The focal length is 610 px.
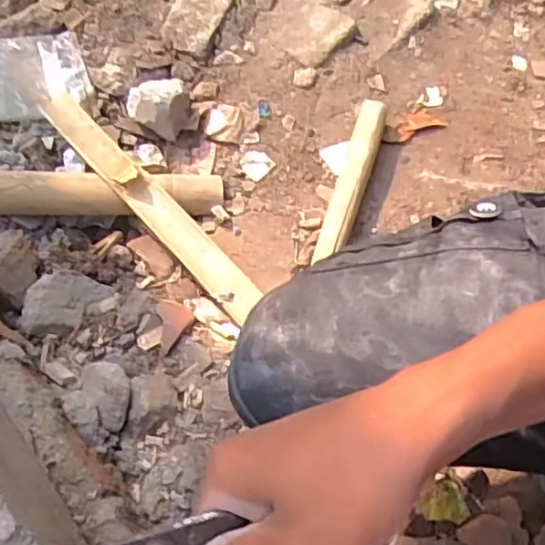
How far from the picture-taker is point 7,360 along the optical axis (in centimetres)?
54.6

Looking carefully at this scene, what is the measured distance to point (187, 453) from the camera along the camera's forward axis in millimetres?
593

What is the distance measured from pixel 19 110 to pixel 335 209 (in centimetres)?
42.1

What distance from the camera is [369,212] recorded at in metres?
0.74

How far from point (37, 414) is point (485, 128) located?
2.042 ft

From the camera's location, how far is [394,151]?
77.0 centimetres

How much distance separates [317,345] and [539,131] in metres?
0.56

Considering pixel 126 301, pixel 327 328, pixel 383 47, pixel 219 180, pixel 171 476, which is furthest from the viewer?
pixel 383 47

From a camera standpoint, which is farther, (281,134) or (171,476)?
(281,134)

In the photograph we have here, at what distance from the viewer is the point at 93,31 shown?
2.825ft

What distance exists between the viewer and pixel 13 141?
2.513ft

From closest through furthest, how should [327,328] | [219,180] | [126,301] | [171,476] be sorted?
[327,328]
[171,476]
[126,301]
[219,180]

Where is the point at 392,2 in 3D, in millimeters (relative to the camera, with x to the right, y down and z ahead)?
(175, -395, 895)

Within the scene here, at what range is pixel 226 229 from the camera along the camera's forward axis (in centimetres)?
72.8

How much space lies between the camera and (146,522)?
55.4 cm

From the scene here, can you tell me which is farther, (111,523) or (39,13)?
(39,13)

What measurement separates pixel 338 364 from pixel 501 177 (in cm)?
47.9

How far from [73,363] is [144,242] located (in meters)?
0.17

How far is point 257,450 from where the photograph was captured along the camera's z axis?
10.30 inches

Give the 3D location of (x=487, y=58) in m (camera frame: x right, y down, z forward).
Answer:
(0.295, -0.293, 0.840)

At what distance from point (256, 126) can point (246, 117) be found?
1.7cm

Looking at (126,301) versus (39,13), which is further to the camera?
(39,13)

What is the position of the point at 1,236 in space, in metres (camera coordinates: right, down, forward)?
(-0.307, -0.040, 0.689)
